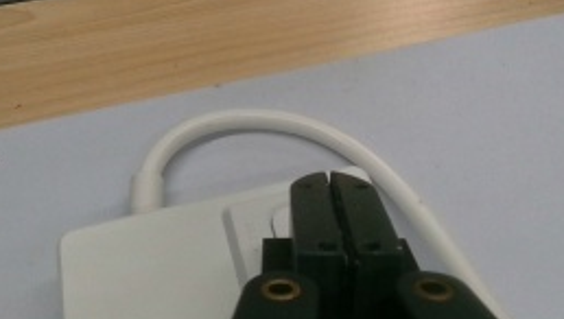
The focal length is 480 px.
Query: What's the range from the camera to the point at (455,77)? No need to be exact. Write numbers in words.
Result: Nineteen centimetres.
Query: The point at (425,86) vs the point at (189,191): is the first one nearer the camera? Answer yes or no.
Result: No.
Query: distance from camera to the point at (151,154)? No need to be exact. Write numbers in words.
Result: Sixteen centimetres.
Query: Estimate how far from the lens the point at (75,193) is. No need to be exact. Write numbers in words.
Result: Sixteen centimetres.
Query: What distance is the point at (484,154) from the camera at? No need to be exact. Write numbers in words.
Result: Seventeen centimetres.
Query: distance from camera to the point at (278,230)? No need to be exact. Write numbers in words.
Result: Twelve centimetres.
